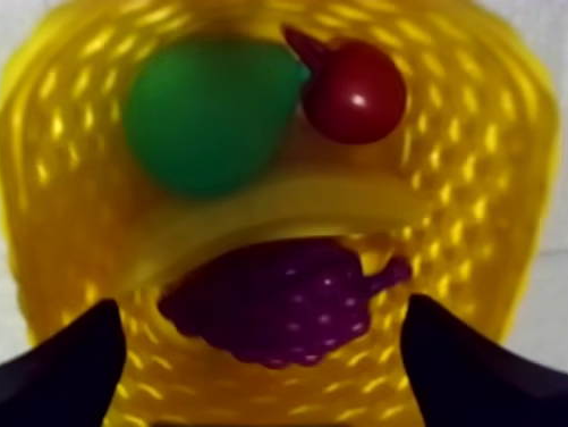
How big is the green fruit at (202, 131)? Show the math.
True size ≈ 7.0 cm
Edges: (181, 195), (234, 37)
Size in the image = √((234 - 181)² + (195 - 37)²) = 167 px
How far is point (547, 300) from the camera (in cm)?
28.8
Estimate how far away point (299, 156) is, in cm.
20.5
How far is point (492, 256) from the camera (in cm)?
16.9
